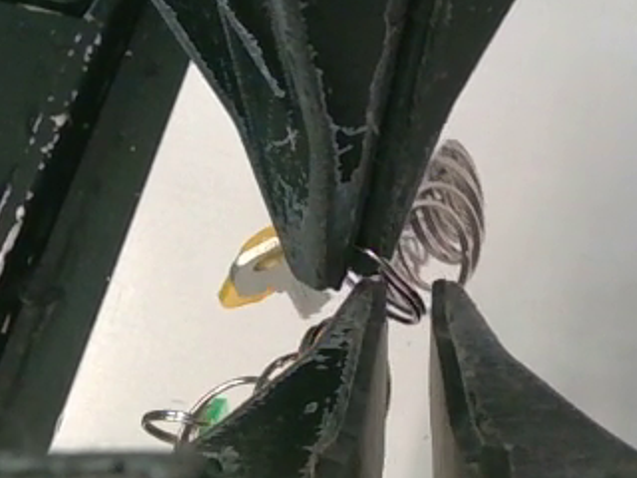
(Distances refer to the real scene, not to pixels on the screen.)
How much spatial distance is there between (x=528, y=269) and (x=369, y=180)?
25.5 centimetres

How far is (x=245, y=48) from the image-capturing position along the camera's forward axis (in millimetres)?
116

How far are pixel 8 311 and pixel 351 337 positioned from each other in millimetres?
265

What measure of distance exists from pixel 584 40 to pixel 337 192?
0.33m

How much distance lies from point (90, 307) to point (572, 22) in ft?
0.86

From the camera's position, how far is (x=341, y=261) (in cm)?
13.3

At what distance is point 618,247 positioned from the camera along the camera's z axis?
14.47 inches

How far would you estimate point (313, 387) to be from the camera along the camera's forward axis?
0.10 meters

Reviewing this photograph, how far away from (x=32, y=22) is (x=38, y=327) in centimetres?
13.8

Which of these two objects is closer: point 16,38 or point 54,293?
point 54,293

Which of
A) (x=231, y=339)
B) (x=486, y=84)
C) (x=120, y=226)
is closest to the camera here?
(x=231, y=339)

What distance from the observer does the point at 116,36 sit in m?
0.40

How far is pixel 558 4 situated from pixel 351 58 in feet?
1.16

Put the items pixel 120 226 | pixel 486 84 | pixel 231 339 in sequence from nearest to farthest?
1. pixel 231 339
2. pixel 120 226
3. pixel 486 84

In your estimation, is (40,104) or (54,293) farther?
(40,104)

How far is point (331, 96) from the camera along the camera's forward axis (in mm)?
101

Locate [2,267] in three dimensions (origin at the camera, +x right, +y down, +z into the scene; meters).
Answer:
(-0.121, 0.011, 0.349)

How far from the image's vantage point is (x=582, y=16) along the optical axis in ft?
1.36

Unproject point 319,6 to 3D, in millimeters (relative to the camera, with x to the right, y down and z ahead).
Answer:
(0, -24, 88)

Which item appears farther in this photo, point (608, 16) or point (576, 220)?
point (608, 16)

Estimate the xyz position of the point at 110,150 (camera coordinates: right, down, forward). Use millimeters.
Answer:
(-88, -39, 381)

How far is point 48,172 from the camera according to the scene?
36.7 centimetres

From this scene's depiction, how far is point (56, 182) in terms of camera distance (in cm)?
37.0
